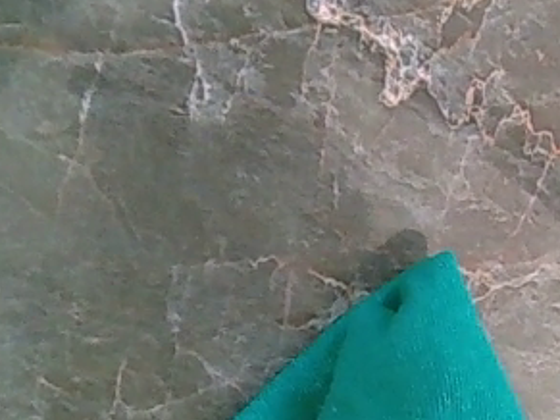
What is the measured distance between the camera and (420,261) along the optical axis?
104 millimetres

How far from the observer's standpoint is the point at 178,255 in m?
0.100

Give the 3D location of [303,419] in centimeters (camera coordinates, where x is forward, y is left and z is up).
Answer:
(9.7, -0.3, -2.7)

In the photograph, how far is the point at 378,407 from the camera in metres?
0.094

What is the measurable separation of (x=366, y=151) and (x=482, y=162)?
1.6 cm

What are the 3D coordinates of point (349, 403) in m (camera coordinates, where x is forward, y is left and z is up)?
(0.095, -0.009, -0.025)

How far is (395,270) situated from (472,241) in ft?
0.038

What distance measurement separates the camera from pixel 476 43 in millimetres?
100

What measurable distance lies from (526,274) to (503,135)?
0.066 feet

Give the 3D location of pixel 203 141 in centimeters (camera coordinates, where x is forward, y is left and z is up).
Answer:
(9.8, 1.0, 0.9)

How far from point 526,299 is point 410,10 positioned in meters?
0.043

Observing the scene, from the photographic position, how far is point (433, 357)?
93 millimetres

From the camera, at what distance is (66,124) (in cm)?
9.6

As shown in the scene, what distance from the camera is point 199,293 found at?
3.97 inches

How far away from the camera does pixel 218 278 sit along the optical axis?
0.101 m

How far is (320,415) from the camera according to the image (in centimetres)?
9.5

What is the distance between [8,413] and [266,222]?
42 millimetres

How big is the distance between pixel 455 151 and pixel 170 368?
4.8cm
